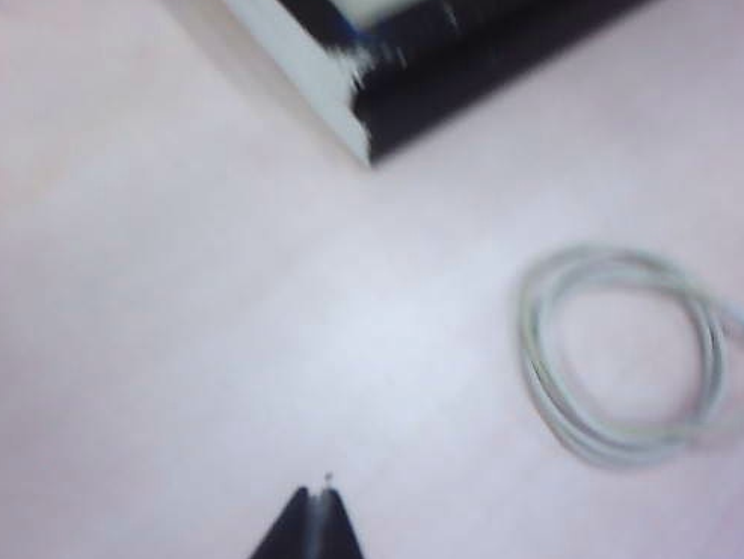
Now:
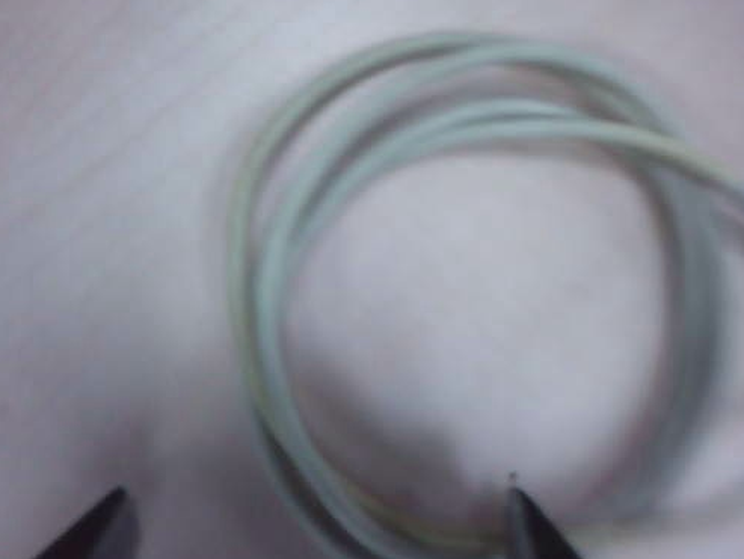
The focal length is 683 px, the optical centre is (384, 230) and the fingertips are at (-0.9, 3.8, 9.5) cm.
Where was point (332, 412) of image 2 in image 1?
[568, 367]
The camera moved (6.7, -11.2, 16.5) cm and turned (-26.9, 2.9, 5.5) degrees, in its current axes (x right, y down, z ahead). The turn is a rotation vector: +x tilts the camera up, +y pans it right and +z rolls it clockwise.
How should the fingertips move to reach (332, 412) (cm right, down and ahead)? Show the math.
Match in image 1: (568, 367)
Lens distortion: small
With the camera's turn undone = (568, 367) rotated by (26.9, -2.9, -5.5) degrees = (531, 23)
Parallax in y = 23 − 412 = -389 px
Pixels from centre = 23 − 230 = -207 px
Depth = (focal length × move down − pixels from centre × move ahead) ÷ parallax = (683 × (-11.2) − (-207) × 16.5) ÷ (-389) = (-7649.6 − (-3415.5)) ÷ (-389) = -4234.1 ÷ (-389) = 10.9 cm
Right of the camera = (x − centre x) × depth ÷ focal length = (332 − 384) × 10.9 ÷ 683 = -0.8 cm
Down from the camera = (y − centre y) × depth ÷ focal length = (412 − 230) × 10.9 ÷ 683 = 2.9 cm
Offset = (right, down, depth) − fingertips = (-0.8, 2.9, 10.9) − (-0.9, 3.8, 9.5) = (0.1, -0.9, 1.4) cm
Is that point where the fingertips would close? no
